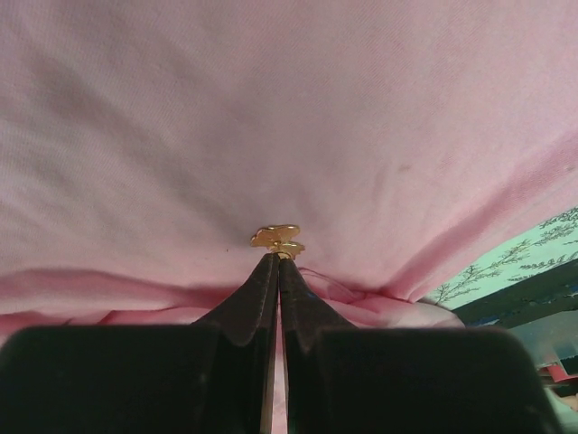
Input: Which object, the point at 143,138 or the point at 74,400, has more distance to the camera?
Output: That's the point at 143,138.
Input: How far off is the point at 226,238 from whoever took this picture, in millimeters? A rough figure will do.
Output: About 150 mm.
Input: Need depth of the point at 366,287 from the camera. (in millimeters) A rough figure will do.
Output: Roughly 212 mm from the viewpoint.
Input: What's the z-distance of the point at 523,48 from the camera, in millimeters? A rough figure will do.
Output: 93 mm or so.
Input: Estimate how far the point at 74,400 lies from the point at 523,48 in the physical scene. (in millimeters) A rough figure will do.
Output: roughly 121 mm
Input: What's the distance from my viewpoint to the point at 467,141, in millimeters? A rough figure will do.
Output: Its depth is about 120 mm.
